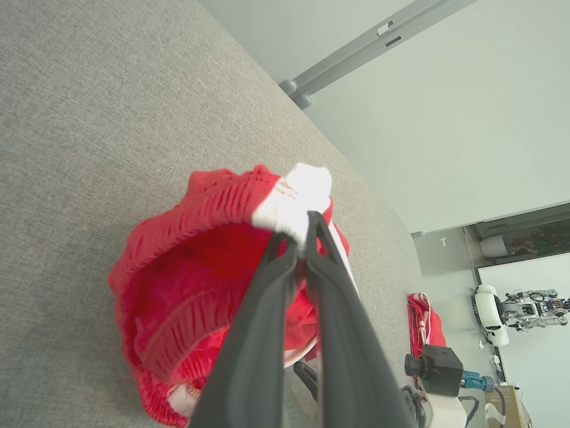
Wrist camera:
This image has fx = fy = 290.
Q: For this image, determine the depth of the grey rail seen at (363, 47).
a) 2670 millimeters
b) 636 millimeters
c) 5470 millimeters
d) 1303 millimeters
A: b)
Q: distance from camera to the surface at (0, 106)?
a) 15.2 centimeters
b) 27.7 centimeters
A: a)
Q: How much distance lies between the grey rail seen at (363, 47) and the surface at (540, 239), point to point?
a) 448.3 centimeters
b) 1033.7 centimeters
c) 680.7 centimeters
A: a)
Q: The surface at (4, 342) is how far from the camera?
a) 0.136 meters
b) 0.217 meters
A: a)
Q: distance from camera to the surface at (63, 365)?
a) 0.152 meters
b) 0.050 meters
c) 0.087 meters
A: a)
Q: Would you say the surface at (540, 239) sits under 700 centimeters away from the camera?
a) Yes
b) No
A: a)
